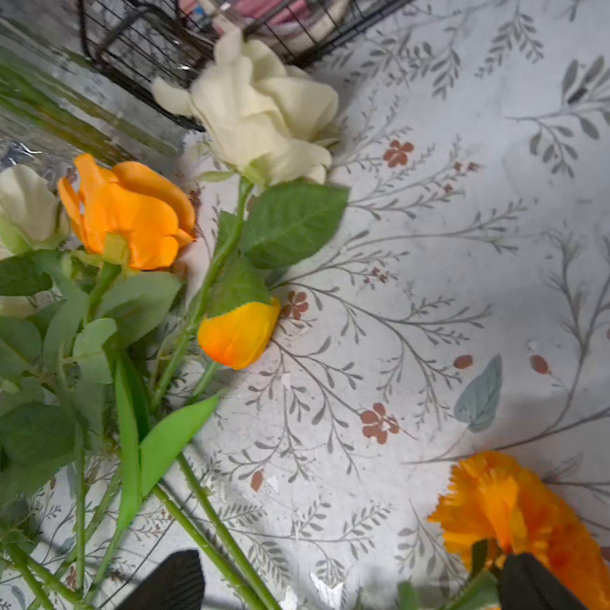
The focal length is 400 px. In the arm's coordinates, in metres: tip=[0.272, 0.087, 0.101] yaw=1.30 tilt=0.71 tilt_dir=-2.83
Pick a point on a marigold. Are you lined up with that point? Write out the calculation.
Marigold: at (504, 507)
Going straight down, the gripper lands at: (445, 489)
Offset right in the image ≈ 0.029 m
Offset up in the image ≈ 0.005 m (measured parallel to the ground, though from here the point appears below the landing spot)
Image right, in the arm's axes = (cos(yaw), sin(yaw)) = (cos(1.30), sin(1.30)) = (0.267, 0.964)
Image up, in the arm's axes = (-sin(yaw), cos(yaw)) = (-0.964, 0.267)
Move = offset right × image right + offset up × image up = 0.029 × (0.267, 0.964) + 0.005 × (-0.964, 0.267) = (0.003, 0.029) m
Goal = tip + move = (0.272, 0.087) + (0.003, 0.029) = (0.275, 0.116) m
Distance to move = √(0.003² + 0.029²) = 0.029 m
Lined up (within 0.02 m)? 0.029 ≥ 0.02, so no
